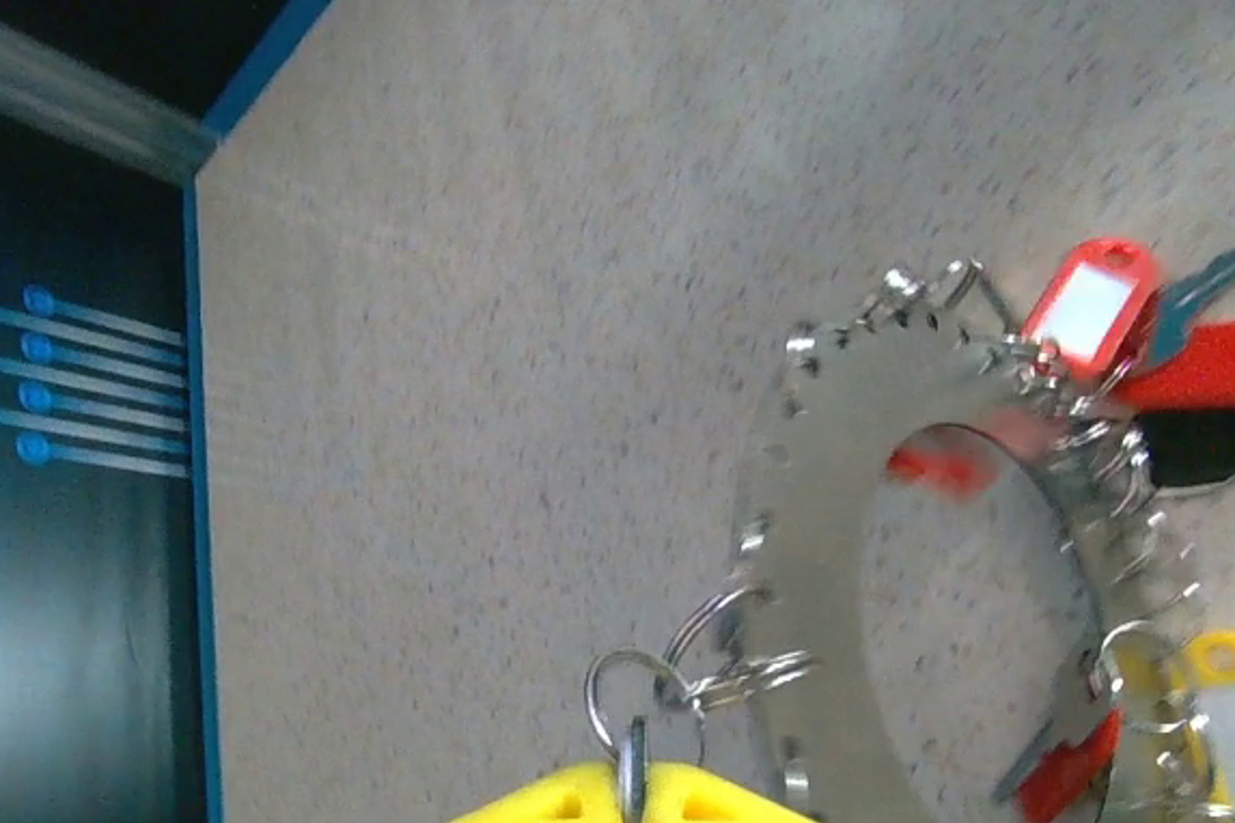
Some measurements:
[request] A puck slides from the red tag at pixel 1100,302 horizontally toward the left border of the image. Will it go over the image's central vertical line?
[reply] yes
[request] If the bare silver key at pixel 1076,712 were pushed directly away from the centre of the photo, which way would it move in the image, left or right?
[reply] right
